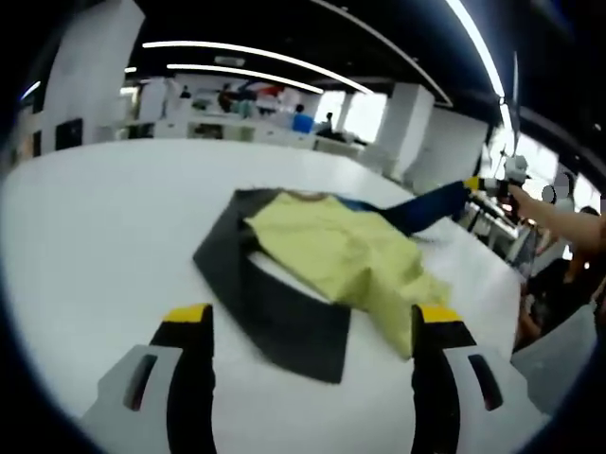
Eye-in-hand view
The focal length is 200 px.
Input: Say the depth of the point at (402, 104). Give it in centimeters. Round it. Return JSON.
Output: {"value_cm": 343}
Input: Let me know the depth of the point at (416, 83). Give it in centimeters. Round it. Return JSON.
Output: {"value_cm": 307}
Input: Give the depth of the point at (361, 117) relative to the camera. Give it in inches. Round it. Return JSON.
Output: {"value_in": 193}
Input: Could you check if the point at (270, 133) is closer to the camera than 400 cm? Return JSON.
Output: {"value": true}
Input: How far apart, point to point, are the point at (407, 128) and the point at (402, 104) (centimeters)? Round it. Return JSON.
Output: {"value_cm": 60}
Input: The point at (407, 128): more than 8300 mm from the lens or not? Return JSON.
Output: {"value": false}
